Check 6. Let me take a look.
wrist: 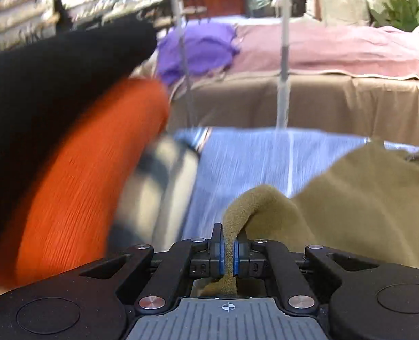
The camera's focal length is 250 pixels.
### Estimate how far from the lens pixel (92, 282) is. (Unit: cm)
6.8 centimetres

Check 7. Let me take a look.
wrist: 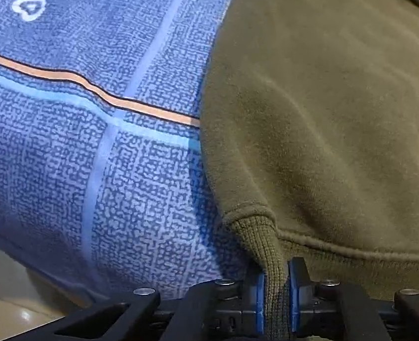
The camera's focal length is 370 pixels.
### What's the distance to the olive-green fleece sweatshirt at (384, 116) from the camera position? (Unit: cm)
20.3 centimetres

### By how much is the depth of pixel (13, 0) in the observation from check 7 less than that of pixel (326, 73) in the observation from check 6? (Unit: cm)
43.7 centimetres

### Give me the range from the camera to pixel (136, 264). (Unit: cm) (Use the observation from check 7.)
18.8 centimetres

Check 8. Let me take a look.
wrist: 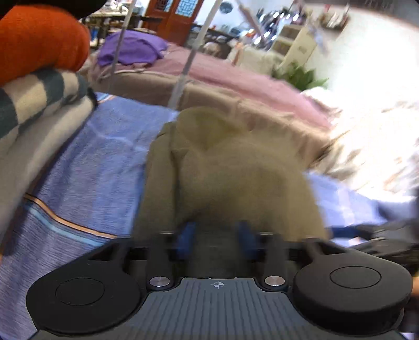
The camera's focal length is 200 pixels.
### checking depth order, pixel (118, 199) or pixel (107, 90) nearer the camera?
pixel (118, 199)

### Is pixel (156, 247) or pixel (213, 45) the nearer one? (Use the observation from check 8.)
pixel (156, 247)

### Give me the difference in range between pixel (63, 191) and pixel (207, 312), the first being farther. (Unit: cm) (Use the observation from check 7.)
10.0 centimetres

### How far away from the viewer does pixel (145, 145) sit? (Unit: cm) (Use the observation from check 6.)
23.1 centimetres

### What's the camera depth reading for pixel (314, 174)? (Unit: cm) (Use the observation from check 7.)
15.7 centimetres

